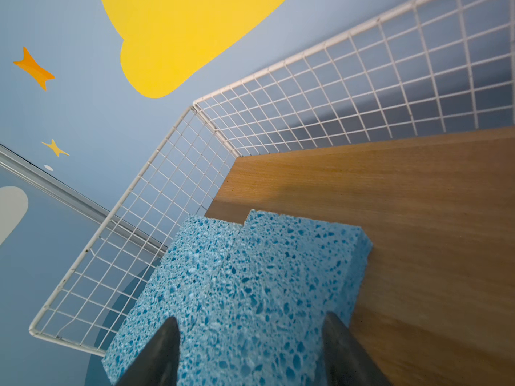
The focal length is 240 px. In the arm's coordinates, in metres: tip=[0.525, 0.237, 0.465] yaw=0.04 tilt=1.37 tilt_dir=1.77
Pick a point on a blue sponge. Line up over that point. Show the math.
Blue sponge: at (276, 275)
Where the gripper would land: (271, 346)
Gap right in the image ≈ 0.005 m
Gap up in the image ≈ 0.029 m
Image right, in the arm's axes = (cos(yaw), sin(yaw)) = (cos(0.04), sin(0.04)) = (0.999, 0.040)
Image up, in the arm's axes = (-sin(yaw), cos(yaw)) = (-0.040, 0.999)
Move = gap right × image right + gap up × image up = 0.005 × (0.999, 0.040) + 0.029 × (-0.040, 0.999) = (0.004, 0.029) m
Target = tip + move = (0.525, 0.237) + (0.004, 0.029) = (0.529, 0.266) m
Distance to move = √(0.004² + 0.029²) = 0.029 m
Already lined up (within 0.02 m)? 0.029 ≥ 0.02, so no
